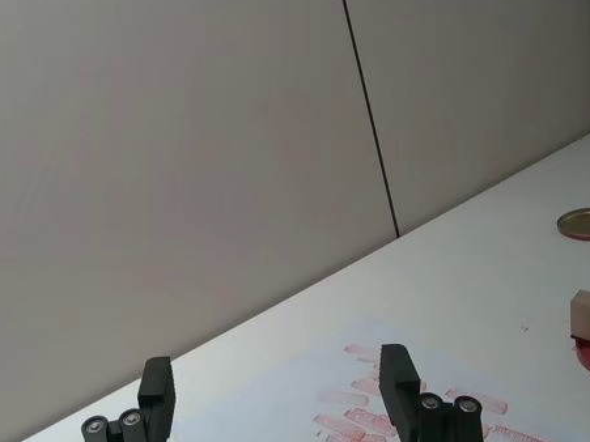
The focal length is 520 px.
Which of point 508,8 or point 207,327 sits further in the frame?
point 508,8

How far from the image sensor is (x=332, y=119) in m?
0.55

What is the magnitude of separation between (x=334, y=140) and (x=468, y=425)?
1.396ft

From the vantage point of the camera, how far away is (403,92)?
593 mm

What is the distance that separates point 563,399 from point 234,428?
228 mm

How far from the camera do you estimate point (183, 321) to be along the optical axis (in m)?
0.50

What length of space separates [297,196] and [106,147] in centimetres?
20.3

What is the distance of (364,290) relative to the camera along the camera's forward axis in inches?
20.80

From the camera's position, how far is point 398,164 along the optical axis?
609 millimetres

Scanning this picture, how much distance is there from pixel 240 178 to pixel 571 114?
52.7 cm

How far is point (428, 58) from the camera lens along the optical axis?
603mm

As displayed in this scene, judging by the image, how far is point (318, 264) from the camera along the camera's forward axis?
0.57 m

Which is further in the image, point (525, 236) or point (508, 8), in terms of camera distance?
point (508, 8)

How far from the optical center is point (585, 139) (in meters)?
0.76

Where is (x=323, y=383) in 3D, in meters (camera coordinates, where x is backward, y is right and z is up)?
(-0.421, 0.022, -0.129)

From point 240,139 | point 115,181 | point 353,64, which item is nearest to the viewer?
point 115,181

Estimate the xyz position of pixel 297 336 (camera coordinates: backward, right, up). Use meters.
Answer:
(-0.482, 0.002, -0.106)

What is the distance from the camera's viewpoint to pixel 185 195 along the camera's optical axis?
0.48m

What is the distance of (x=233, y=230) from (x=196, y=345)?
120 mm

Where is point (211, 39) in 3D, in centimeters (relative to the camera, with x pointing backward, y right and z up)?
(-46.1, -7.7, 16.6)

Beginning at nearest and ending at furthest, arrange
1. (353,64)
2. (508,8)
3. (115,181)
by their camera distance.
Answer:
1. (115,181)
2. (353,64)
3. (508,8)

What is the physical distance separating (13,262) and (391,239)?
40.7cm
